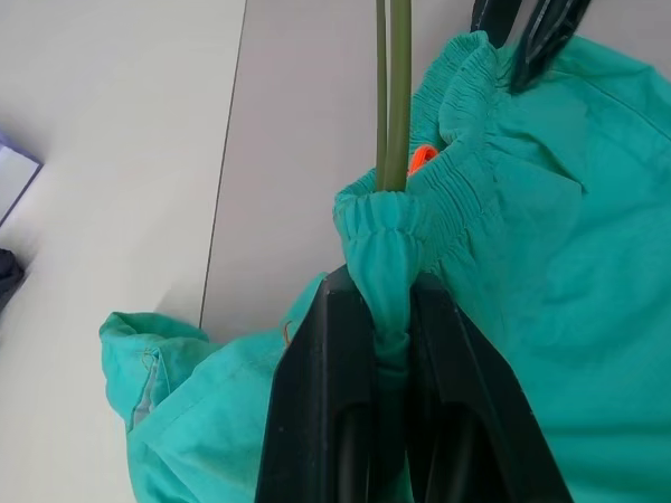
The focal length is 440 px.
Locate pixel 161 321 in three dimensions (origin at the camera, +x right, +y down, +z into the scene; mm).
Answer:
(-111, 45, 278)

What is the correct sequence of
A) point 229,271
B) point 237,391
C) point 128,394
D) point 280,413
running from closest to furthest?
point 280,413, point 237,391, point 128,394, point 229,271

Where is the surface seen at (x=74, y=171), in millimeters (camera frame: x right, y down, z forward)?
(-236, -73, 393)

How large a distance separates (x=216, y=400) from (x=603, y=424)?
0.174 m

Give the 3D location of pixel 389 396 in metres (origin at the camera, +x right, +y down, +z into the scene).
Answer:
(0.009, 0.023, 0.070)

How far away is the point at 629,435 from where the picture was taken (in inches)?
7.73

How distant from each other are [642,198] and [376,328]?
0.706 feet

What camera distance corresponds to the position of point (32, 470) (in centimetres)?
30.8

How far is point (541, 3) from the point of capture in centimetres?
22.1

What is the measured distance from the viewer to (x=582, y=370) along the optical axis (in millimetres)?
208

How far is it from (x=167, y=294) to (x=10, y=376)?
0.517ft

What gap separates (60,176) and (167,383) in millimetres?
283

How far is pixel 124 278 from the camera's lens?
33.4cm

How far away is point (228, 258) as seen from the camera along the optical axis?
30.6 centimetres

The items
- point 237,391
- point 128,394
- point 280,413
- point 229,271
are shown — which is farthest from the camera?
point 229,271

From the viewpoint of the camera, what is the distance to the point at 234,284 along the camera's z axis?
0.299 m

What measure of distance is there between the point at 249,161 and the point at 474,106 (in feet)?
0.611

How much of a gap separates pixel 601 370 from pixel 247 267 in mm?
212

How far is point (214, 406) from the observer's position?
0.175 metres

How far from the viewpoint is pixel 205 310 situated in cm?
30.0

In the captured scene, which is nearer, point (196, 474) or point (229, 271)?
point (196, 474)

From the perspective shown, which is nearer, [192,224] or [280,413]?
[280,413]

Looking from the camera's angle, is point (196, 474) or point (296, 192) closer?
point (196, 474)
